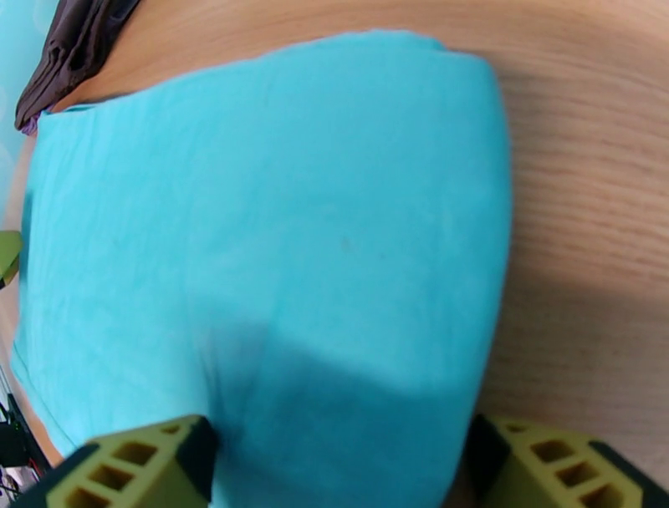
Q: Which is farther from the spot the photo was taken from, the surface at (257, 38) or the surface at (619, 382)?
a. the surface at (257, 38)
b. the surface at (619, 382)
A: a
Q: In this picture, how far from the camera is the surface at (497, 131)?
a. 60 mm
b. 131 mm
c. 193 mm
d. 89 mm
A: d
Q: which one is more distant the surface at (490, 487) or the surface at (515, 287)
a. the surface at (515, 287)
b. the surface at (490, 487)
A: a
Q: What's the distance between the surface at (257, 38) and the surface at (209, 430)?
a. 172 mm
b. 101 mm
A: a
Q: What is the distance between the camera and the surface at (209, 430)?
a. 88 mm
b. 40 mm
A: a
